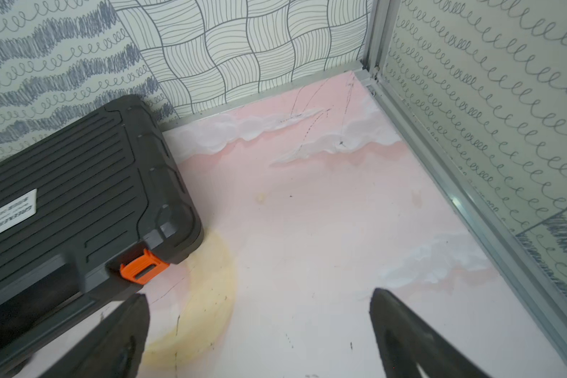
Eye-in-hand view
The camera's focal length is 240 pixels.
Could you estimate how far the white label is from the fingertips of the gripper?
About 37.2 cm.
